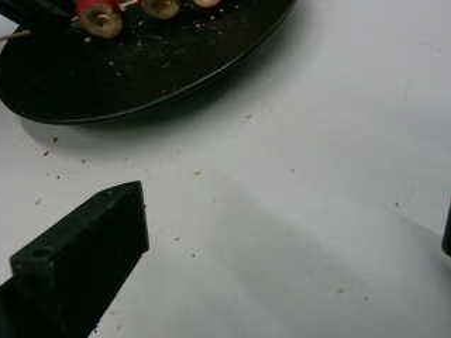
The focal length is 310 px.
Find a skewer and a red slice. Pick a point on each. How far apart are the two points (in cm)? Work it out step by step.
Skewer: pixel (23, 33), depth ≈ 21.6 cm
Red slice: pixel (95, 21), depth ≈ 20.5 cm
Offset across the image ≈ 5.8 cm
Depth offset = 21.6 - 20.5 = 1.1 cm
Straight-line distance = √(offset across the image² + depth offset²) = √(5.8² + 1.1²) = 5.9 cm
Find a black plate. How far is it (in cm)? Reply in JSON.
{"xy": [69, 80], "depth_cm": 18.8}
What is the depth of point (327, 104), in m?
0.151
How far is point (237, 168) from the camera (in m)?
0.141
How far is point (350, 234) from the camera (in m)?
0.113
